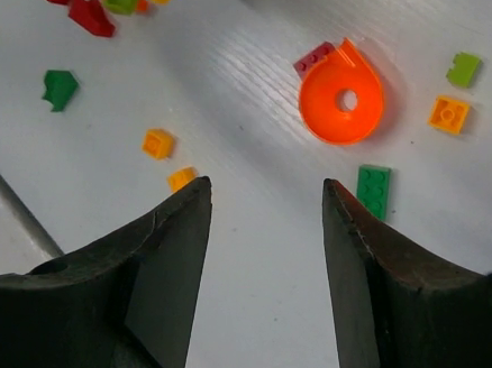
To get to the green brick near column 373, row 181, must the small red plastic brick near column 85, row 11 move right or left in the picture?
right

If the robot picked up the tiny orange cube near column 449, row 112, which horizontal direction would it need to carry it to reach the small red plastic brick near column 85, row 11?
left

On screen, is the green brick near column 373, row 181 positioned down or up compared with the tiny orange cube near column 449, row 112?
down

Estimate the width of the tiny orange cube near column 449, row 112: is it below 0.026 m? (yes/no)
yes

Starting at the small red plastic brick near column 85, row 11 in the picture, would you move down or up to reach the green brick near column 373, row 181?
down

